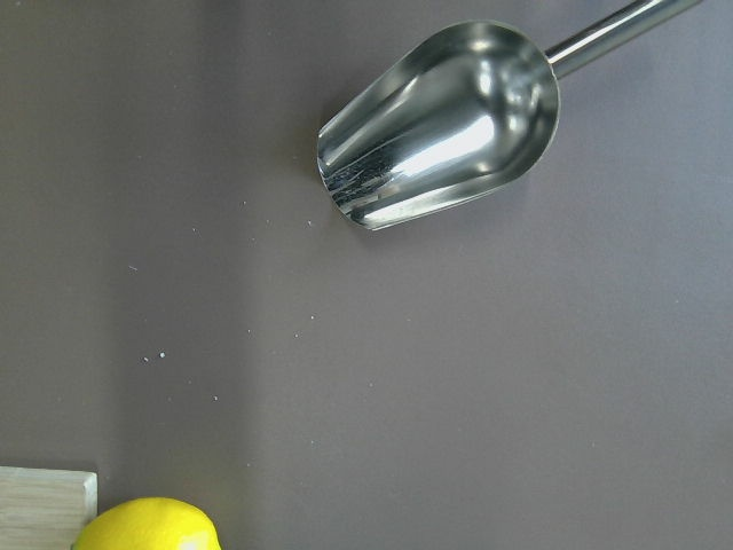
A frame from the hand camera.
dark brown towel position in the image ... not in the image
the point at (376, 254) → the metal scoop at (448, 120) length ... 10 cm
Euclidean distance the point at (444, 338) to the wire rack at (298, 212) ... not in this picture
